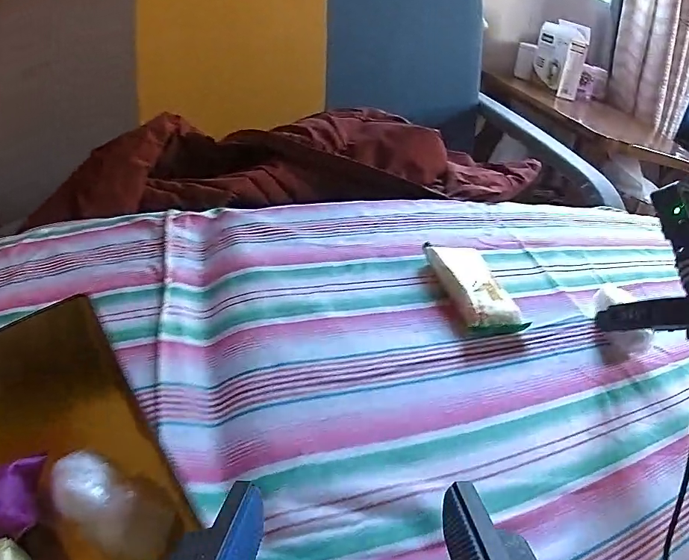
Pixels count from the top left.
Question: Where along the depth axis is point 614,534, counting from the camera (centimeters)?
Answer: about 21.0 centimeters

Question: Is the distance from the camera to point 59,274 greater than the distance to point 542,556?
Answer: yes

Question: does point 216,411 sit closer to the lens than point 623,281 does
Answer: yes

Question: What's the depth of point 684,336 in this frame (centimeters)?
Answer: about 38.5 centimeters

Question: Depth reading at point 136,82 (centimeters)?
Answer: about 78.7 centimeters

